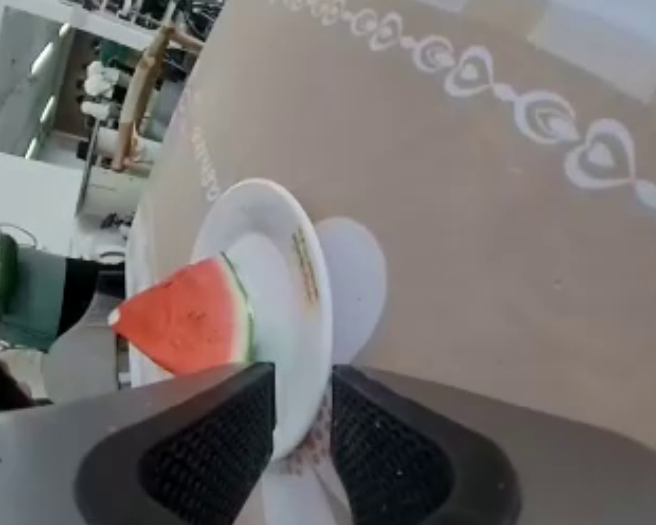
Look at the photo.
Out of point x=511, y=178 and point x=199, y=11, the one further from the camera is point x=199, y=11.
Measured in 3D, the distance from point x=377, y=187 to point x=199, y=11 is 2699 mm.
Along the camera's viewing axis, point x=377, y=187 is 123 mm out.
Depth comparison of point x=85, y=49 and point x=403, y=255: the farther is point x=85, y=49.
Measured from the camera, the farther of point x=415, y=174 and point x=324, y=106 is point x=324, y=106.
